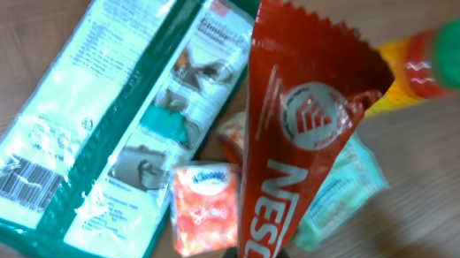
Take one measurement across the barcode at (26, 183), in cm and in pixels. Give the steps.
Physical size: about 3.0 cm
Edge pixels: (18, 203), (35, 164)
Size in pixels = sqrt((35 - 18)^2 + (203 - 164)^2) = 43 px
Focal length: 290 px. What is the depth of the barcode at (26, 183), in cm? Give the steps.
Distance from the camera = focal length * physical size / size in pixels = 290 * 3.0 / 43 = 20.2 cm
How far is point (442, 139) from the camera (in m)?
0.372
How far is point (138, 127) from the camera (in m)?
0.233
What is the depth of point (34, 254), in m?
0.210
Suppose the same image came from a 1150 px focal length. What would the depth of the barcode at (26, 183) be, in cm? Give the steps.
Distance from the camera = focal length * physical size / size in pixels = 1150 * 3.0 / 43 = 80.2 cm
